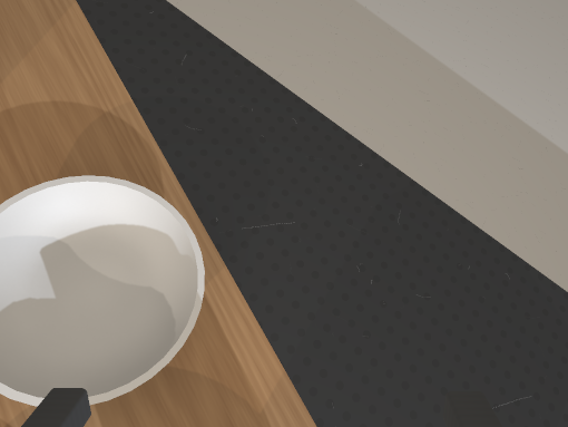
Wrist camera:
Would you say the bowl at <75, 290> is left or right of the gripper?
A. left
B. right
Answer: A
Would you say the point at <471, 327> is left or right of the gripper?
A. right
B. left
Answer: A
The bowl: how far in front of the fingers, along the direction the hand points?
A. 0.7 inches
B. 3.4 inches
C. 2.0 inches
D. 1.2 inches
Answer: B
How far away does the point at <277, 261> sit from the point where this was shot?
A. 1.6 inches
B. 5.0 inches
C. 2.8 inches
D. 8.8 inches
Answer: D
